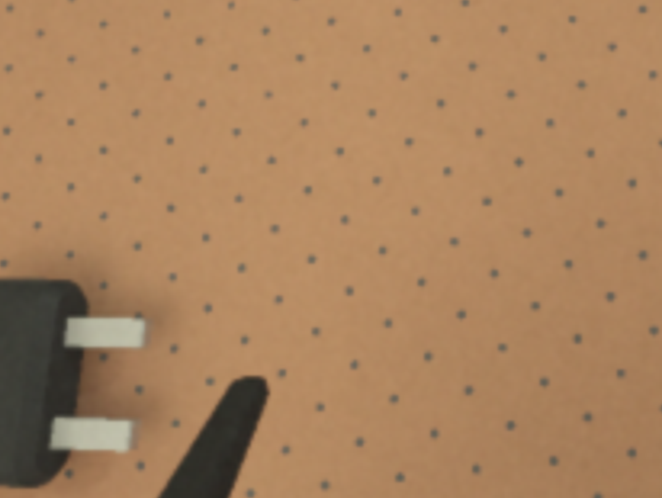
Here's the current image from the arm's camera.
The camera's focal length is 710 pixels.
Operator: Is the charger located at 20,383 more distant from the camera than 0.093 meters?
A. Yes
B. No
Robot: A. Yes
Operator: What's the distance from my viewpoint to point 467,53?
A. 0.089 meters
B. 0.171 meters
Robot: B. 0.171 meters
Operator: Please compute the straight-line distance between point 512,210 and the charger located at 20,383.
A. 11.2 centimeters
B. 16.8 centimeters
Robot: A. 11.2 centimeters
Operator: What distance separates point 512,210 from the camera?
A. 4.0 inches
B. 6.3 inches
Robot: B. 6.3 inches
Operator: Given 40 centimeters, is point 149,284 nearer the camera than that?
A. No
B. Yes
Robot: B. Yes
